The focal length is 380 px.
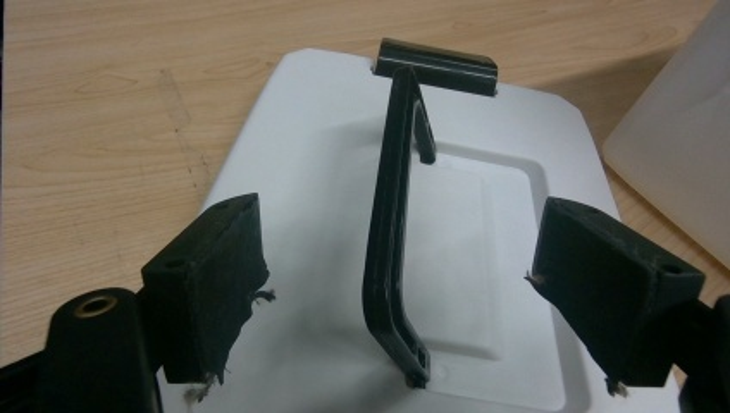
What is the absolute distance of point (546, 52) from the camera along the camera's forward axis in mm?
301

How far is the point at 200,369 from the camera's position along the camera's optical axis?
67 mm

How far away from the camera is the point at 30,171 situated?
175mm

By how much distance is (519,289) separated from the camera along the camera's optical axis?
14.2 centimetres

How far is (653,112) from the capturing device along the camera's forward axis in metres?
0.188

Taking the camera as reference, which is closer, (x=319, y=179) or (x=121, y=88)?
(x=319, y=179)

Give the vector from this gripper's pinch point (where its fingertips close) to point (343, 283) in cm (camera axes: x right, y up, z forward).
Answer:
(-1.7, -2.0, 2.1)

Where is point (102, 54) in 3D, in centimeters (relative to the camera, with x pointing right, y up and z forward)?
(-16.5, 9.6, 23.2)

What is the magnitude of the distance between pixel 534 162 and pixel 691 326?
0.126 m

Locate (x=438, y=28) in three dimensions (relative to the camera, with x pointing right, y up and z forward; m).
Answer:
(0.059, 0.146, 0.303)

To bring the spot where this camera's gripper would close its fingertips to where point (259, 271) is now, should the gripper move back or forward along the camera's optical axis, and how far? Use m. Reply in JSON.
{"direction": "back", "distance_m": 0.020}

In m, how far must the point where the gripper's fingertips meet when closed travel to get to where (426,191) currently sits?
0.053

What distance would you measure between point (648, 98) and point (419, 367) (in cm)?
18.4

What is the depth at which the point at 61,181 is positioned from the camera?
0.174 meters

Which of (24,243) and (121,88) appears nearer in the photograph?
(24,243)

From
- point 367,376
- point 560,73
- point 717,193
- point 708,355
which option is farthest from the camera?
point 560,73

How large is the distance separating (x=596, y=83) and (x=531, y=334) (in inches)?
9.32

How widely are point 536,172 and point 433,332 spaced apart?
0.325 feet

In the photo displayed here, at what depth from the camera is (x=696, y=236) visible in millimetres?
191

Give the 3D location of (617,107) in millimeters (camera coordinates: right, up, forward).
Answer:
(181, 72, 266)

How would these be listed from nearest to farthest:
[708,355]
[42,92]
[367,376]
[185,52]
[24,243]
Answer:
[708,355]
[367,376]
[24,243]
[42,92]
[185,52]

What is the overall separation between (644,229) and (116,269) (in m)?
0.257

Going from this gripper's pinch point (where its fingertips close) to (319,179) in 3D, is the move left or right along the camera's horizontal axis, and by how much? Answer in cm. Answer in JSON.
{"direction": "left", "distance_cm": 2.9}

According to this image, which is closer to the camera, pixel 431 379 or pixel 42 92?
pixel 431 379

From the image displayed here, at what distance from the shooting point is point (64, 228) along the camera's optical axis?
0.160m

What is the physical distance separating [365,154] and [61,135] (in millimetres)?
158

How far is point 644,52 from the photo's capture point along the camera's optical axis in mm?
323
